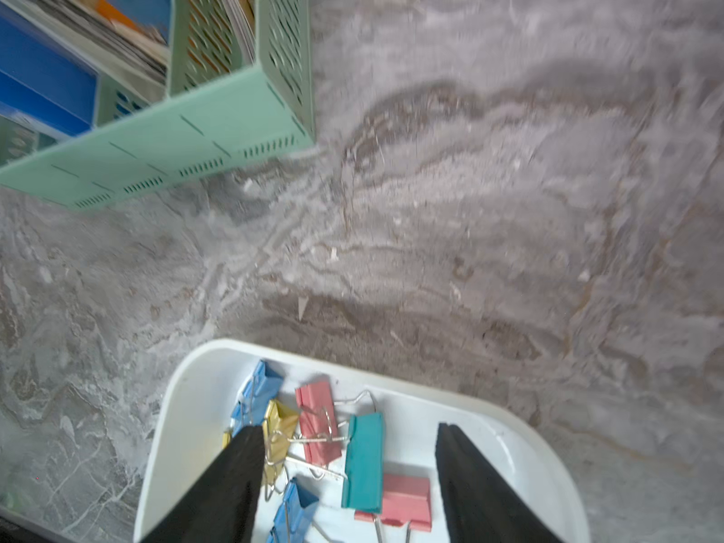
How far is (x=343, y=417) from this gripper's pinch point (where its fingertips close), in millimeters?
149

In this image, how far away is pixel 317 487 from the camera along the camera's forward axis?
0.229m

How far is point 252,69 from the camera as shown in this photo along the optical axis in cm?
20.9

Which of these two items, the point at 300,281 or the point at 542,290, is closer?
the point at 542,290

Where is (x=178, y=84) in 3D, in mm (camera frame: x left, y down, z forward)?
(145, -138, 233)

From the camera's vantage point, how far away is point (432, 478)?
0.210 meters

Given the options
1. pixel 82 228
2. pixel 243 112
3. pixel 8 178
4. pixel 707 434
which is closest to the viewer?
pixel 707 434

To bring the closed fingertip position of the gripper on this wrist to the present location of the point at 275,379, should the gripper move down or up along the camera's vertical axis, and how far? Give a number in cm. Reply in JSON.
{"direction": "down", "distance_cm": 3.1}

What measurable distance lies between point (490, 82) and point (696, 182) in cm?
14.8

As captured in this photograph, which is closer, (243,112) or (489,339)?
(489,339)

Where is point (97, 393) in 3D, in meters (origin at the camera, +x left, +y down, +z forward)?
(0.281, 0.120, 0.314)

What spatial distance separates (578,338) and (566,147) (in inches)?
4.97

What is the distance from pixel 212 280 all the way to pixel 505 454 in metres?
0.277

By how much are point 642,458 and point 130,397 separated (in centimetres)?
41.2

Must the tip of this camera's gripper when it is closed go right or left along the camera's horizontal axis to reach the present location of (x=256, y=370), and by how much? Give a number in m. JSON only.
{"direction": "left", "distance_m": 0.085}

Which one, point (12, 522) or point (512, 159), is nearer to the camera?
point (512, 159)

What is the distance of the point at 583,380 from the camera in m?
0.196

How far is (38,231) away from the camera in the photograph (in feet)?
1.296

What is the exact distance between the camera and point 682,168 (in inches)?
7.93

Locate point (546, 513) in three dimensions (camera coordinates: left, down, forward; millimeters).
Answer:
(-101, 124, 172)

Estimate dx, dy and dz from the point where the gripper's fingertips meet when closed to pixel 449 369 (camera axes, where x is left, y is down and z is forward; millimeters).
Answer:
(-64, 15, 124)

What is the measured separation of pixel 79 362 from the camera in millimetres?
330

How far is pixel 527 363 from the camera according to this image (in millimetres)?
207

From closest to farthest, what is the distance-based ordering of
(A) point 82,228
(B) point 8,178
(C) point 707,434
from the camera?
(C) point 707,434 → (B) point 8,178 → (A) point 82,228

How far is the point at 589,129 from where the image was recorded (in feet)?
0.725

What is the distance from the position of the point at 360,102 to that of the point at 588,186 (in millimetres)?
194

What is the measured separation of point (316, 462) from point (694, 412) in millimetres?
235
